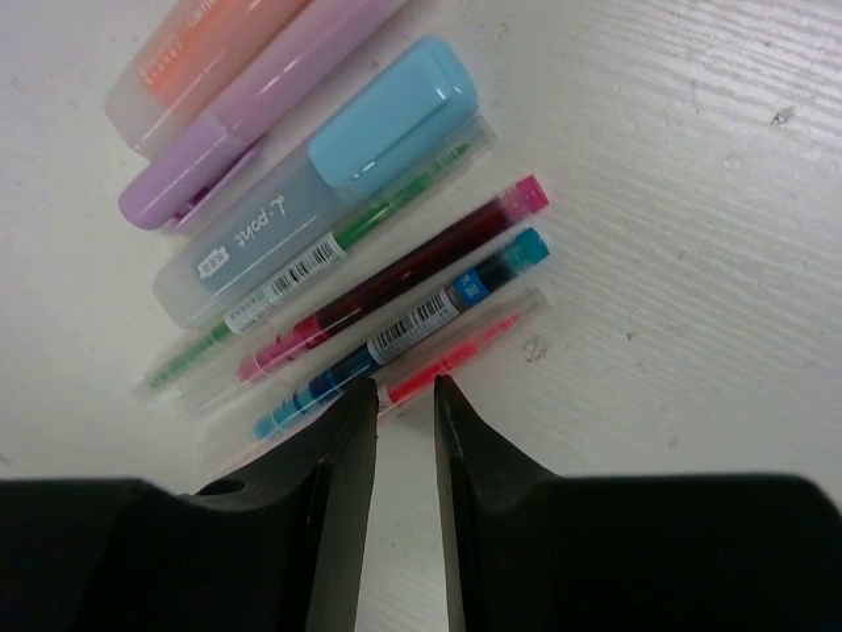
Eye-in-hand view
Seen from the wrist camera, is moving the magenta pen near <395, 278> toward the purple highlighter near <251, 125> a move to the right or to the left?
left

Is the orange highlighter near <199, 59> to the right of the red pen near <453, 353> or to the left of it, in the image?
left

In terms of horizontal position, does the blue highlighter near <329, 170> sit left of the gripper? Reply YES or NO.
YES

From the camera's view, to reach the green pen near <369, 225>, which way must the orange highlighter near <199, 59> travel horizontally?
right

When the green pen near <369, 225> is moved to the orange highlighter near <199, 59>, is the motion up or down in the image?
up

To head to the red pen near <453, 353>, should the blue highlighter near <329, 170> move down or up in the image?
down

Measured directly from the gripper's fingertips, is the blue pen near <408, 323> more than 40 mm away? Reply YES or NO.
NO

